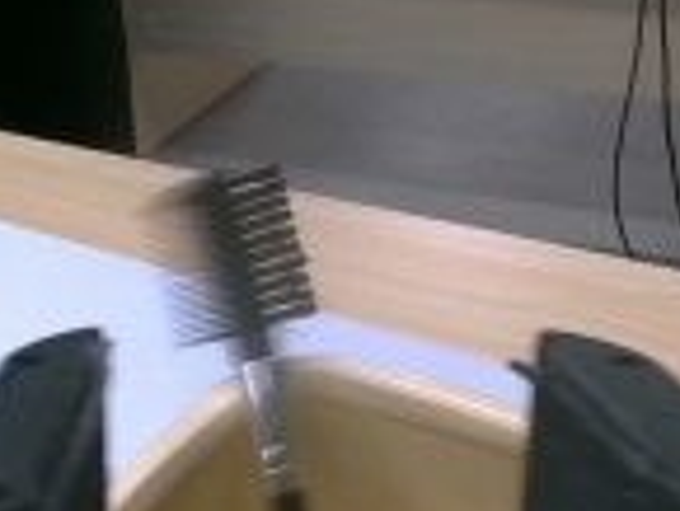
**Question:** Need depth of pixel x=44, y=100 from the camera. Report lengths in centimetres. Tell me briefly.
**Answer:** The z-distance from the camera to pixel x=44, y=100 is 143.3 centimetres.

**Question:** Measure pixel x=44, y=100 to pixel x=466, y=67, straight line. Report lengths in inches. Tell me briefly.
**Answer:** As the crow flies, pixel x=44, y=100 to pixel x=466, y=67 is 23.8 inches.

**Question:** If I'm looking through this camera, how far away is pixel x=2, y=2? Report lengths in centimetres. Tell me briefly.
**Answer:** The distance between the lens and pixel x=2, y=2 is 136.7 centimetres.

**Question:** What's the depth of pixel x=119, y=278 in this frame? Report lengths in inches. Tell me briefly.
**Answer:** The depth of pixel x=119, y=278 is 15.3 inches.

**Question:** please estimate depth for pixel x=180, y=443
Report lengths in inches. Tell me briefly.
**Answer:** The camera is separated from pixel x=180, y=443 by 5.8 inches.

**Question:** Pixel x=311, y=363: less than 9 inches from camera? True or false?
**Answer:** true

